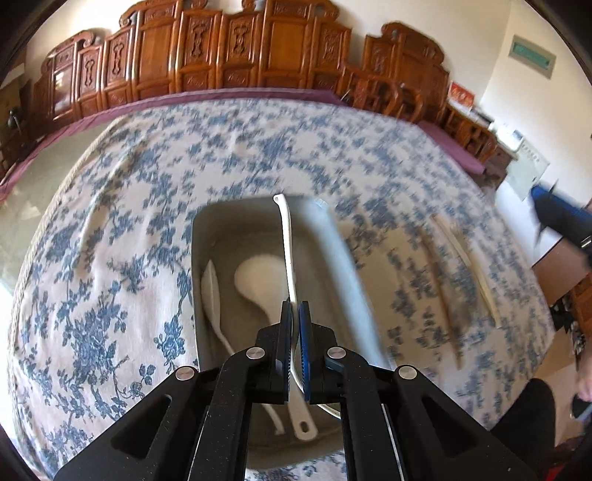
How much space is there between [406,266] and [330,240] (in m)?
0.118

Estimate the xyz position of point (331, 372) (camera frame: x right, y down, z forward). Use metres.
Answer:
(0.013, 0.043, 0.073)

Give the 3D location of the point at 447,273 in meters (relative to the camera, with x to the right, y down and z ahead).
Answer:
(0.208, 0.030, 0.261)

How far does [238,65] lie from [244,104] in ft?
2.327

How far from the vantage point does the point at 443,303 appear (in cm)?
23.2

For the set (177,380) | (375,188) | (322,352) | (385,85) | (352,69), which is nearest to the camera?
(177,380)

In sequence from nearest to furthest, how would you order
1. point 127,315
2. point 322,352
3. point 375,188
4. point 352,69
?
point 322,352 < point 127,315 < point 375,188 < point 352,69

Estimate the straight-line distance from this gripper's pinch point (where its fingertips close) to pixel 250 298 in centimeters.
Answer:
6.7

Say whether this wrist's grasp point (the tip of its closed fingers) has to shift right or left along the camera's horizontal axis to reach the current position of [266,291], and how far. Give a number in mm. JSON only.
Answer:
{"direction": "left", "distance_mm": 24}

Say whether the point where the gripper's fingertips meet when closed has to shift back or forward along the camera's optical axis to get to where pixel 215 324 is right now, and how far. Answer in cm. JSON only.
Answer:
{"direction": "forward", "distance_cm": 3.6}

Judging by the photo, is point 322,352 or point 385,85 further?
point 385,85

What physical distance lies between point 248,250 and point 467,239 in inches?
14.29

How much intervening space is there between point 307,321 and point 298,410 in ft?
0.330

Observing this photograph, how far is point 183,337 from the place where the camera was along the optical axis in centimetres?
16.8

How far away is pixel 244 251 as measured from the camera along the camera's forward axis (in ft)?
0.745

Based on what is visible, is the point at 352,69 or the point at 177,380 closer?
the point at 177,380

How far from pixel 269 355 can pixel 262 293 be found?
0.109 m

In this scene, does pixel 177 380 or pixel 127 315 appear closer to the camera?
pixel 177 380

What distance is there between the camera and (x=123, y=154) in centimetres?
30.8

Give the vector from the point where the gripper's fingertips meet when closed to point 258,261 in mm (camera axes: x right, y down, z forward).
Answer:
(-34, -26, 77)

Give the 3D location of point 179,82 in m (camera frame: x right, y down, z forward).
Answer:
(-0.611, -0.889, 0.828)

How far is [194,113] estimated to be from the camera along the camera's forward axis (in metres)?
0.432

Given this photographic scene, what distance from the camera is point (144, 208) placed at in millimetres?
243

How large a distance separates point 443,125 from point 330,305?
1.697m

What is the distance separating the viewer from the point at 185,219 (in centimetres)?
24.4

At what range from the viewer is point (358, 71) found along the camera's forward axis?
0.816 meters

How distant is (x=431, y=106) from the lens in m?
1.140
